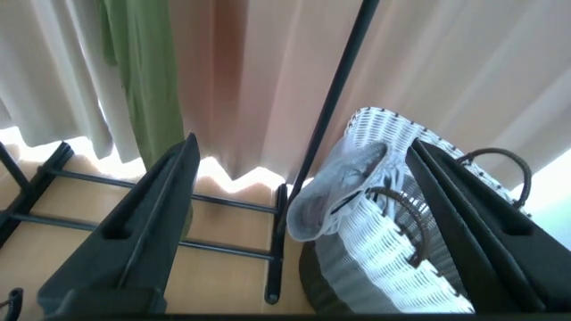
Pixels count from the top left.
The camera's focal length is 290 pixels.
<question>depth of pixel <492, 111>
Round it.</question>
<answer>Maybe 74cm.</answer>
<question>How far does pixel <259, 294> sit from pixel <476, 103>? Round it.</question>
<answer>Close to 74cm.</answer>
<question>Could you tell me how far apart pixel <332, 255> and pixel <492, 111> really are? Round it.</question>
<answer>Somewhere around 56cm.</answer>
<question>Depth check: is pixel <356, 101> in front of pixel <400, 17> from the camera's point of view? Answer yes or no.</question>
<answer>No</answer>
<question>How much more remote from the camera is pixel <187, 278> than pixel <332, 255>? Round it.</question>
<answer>Just about 12cm.</answer>
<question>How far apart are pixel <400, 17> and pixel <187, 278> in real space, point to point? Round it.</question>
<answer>Just about 77cm.</answer>
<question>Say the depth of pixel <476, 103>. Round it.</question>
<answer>Estimated at 73cm.</answer>
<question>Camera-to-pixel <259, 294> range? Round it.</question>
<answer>74cm or so.</answer>
